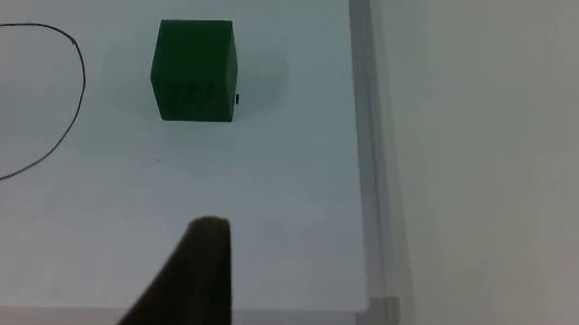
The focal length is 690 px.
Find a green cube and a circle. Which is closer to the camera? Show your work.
Green cube: pixel (194, 71), depth ≈ 43.1 cm
Circle: pixel (81, 73), depth ≈ 50.4 cm
Depths: 43.1 < 50.4
Closer to the camera: green cube
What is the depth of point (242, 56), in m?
0.503
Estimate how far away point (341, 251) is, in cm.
40.2
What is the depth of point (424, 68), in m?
0.489
